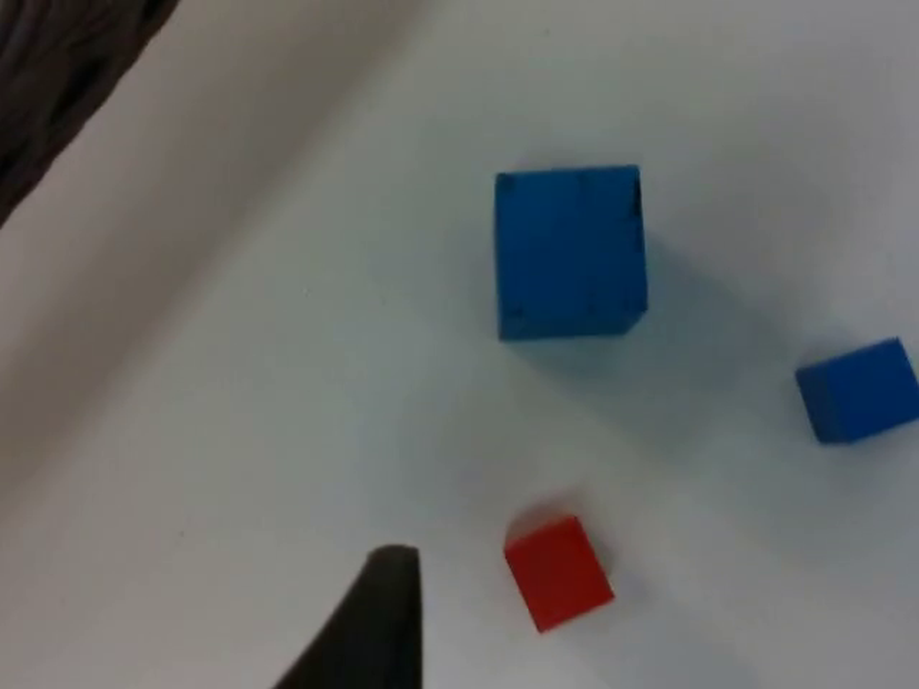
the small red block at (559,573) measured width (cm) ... 3
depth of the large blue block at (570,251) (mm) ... 288
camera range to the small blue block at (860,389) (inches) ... 12
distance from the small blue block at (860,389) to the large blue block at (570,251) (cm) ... 11
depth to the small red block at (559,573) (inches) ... 12
